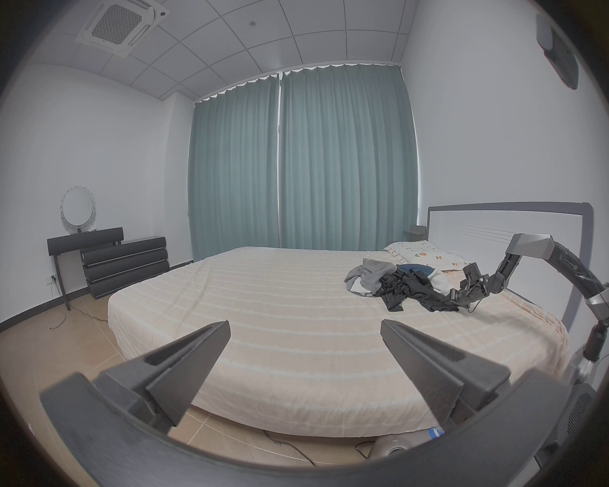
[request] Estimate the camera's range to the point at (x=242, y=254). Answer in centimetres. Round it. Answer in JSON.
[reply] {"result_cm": 145}
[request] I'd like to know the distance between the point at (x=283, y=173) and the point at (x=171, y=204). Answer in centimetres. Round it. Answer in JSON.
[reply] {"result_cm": 179}
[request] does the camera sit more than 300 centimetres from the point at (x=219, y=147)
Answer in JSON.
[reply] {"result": false}
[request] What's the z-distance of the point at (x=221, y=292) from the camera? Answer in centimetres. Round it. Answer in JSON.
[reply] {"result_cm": 70}
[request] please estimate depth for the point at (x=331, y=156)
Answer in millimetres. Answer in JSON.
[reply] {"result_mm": 1790}
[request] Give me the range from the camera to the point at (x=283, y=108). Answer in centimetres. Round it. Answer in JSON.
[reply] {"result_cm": 179}
